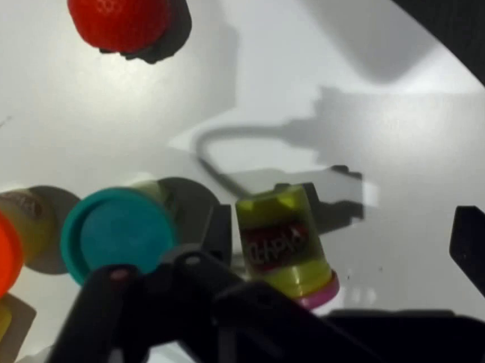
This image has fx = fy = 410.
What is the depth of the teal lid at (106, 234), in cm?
18.0
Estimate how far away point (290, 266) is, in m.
0.197
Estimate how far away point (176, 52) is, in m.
0.223
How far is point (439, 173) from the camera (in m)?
0.237
